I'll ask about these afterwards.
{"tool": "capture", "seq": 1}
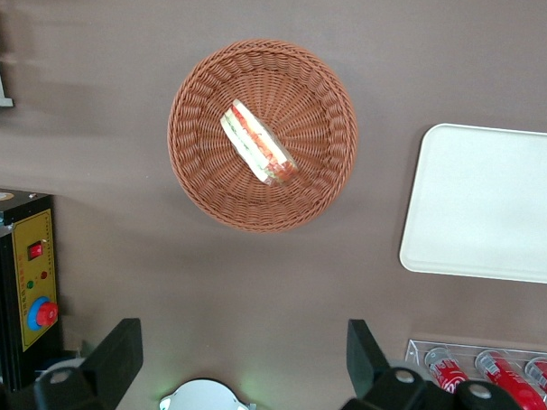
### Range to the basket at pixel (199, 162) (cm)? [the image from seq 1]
About 58.8 cm.

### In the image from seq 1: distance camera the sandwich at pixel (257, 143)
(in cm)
About 49.7 cm.

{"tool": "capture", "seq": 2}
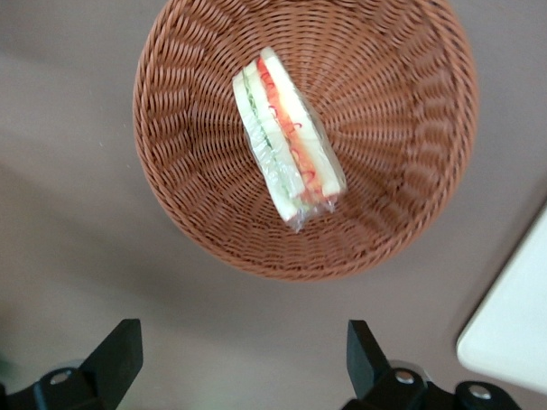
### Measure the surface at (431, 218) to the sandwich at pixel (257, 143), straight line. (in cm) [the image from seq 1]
About 34.4 cm.

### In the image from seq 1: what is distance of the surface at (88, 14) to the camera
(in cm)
About 55.3 cm.

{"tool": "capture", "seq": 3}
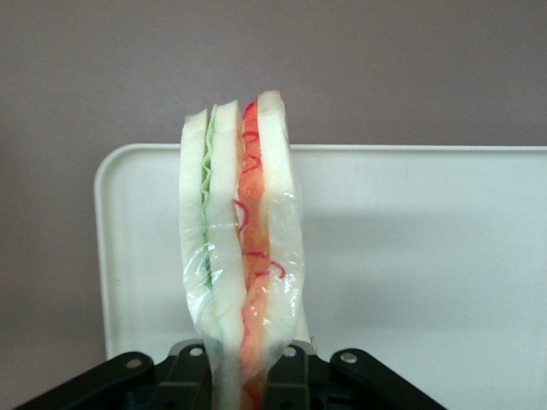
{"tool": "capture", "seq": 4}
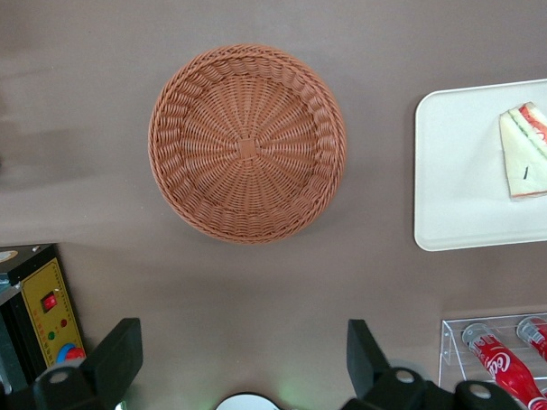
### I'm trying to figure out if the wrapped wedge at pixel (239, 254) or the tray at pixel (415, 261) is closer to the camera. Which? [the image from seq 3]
The wrapped wedge.

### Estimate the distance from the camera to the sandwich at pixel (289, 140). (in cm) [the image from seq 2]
About 26.0 cm.

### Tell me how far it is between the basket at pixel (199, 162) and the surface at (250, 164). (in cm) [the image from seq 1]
About 13.4 cm.

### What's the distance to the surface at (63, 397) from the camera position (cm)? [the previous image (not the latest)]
About 9.4 cm.

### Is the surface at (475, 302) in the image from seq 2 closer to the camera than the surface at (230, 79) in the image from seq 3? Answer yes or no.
No.

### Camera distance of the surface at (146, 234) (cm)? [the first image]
About 64.0 cm.

